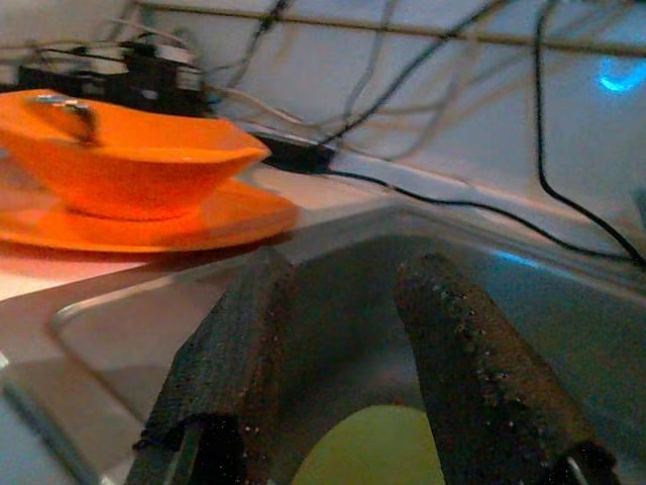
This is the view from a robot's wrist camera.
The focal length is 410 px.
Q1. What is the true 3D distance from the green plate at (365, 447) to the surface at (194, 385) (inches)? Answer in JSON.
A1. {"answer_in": 12.1}

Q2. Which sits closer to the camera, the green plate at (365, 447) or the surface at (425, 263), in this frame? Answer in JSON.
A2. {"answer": "surface at (425, 263)"}

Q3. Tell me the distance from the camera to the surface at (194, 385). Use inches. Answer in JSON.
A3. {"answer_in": 2.4}

